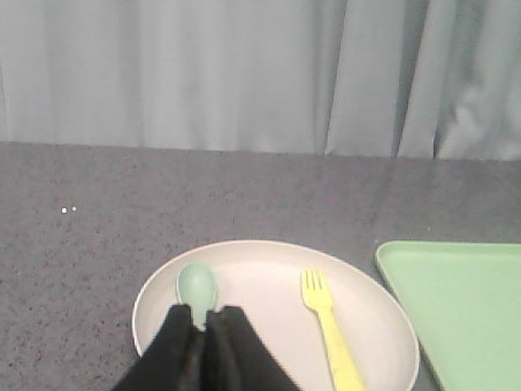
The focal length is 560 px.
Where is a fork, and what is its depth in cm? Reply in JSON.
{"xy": [349, 385], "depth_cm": 42.2}
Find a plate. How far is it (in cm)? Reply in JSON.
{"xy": [257, 271], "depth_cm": 53.7}
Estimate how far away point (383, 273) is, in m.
0.554
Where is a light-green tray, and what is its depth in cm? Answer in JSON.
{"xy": [492, 311], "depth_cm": 52.2}
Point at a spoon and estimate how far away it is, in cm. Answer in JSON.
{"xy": [196, 288], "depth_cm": 49.5}
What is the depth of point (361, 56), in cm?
73.9
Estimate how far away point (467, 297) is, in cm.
53.9
